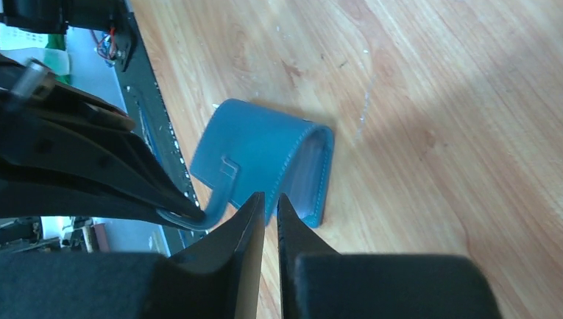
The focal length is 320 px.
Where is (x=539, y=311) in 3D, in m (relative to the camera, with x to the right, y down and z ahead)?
(0.112, 0.066, 0.137)

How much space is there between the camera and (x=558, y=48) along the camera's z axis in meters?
0.123

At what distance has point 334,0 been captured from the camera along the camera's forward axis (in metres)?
0.199

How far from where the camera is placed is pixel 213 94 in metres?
0.319

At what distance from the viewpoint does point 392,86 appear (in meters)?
0.176

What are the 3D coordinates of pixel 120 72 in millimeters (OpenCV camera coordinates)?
(-266, -143, 518)

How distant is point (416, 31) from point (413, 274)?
0.162 meters

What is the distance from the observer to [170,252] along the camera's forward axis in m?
0.438

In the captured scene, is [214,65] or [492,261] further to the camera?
[214,65]

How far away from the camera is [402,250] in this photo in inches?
7.18

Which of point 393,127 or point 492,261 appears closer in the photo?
point 492,261

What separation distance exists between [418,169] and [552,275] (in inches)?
2.77

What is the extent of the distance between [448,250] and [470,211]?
0.024m

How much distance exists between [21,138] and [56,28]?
0.412 meters

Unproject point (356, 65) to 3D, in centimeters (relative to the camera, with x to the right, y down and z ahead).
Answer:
(4.6, -5.7, 19.2)

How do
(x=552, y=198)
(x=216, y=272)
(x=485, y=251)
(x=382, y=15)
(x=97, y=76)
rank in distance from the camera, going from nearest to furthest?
1. (x=216, y=272)
2. (x=552, y=198)
3. (x=485, y=251)
4. (x=382, y=15)
5. (x=97, y=76)

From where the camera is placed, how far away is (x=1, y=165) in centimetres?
13.9

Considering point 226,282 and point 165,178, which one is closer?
point 226,282

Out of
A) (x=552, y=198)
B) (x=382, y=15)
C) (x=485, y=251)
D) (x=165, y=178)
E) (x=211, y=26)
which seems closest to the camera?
(x=552, y=198)

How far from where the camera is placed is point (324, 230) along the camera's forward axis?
0.226 meters

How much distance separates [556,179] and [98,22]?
0.574m

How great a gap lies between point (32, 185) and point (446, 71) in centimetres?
20.4

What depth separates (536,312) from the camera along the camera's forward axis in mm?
138
